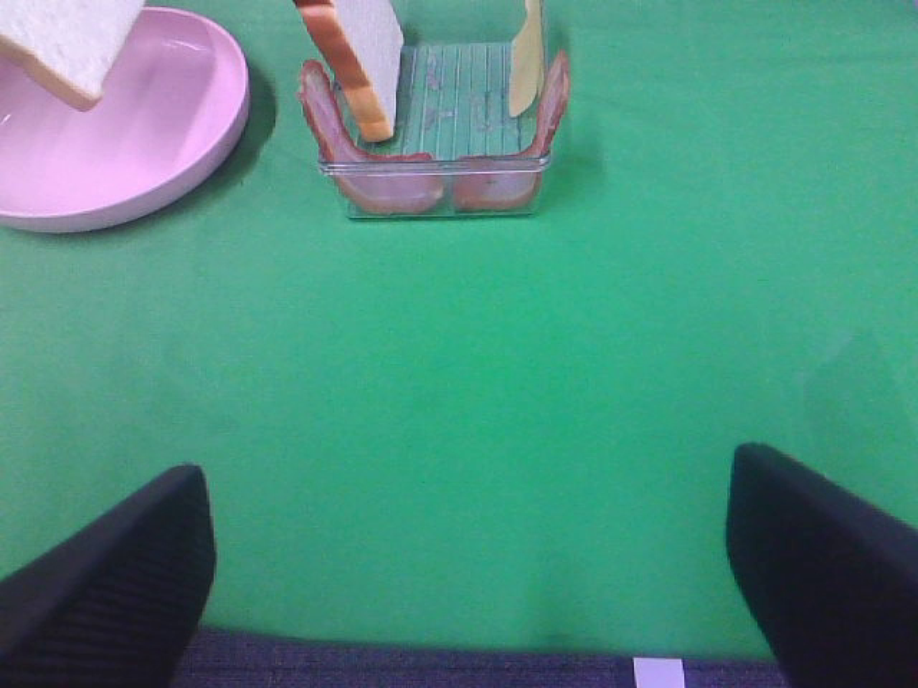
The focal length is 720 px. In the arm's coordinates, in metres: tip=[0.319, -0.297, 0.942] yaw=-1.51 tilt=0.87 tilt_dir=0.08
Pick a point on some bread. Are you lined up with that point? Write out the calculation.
Bread: at (359, 36)
Spot straight below the gripper: (456, 632)
Offset right in the picture ≈ -0.057 m
Offset up in the picture ≈ 0.326 m
Picture right, in the arm's axes = (cos(yaw), sin(yaw)) = (cos(-1.51), sin(-1.51)) = (0.061, -0.998)
Picture up, in the arm's axes = (-sin(yaw), cos(yaw)) = (0.998, 0.061)
Move = offset right * picture right + offset up * picture up = -0.057 * (0.061, -0.998) + 0.326 * (0.998, 0.061) = (0.322, 0.077) m
Goal = tip + move = (0.319, -0.297) + (0.322, 0.077) = (0.641, -0.220) m
Length of the move = sqrt(0.322^2 + 0.077^2) = 0.331 m
Lined up (within 0.02 m)? 0.331 >= 0.02, so no
